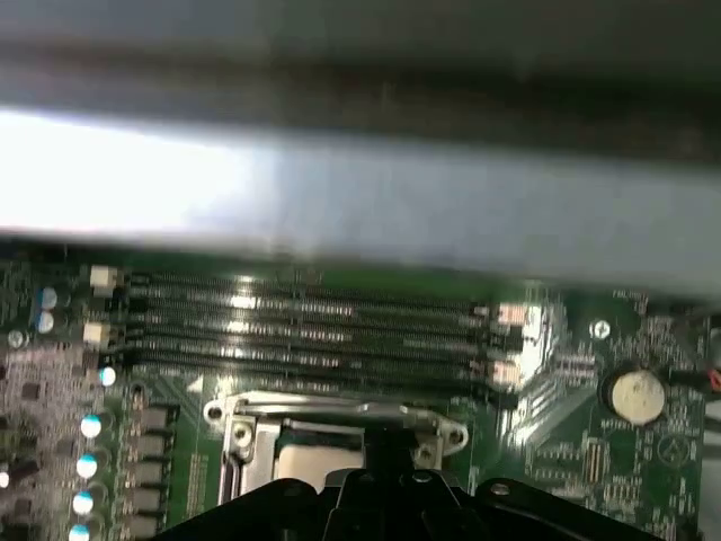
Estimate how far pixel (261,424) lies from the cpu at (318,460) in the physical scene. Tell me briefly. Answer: 25 mm or so.
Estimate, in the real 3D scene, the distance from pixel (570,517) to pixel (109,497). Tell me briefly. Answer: 170 mm
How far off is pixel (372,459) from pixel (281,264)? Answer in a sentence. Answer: The distance is about 83 mm.
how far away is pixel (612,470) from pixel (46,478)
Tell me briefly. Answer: 224 mm
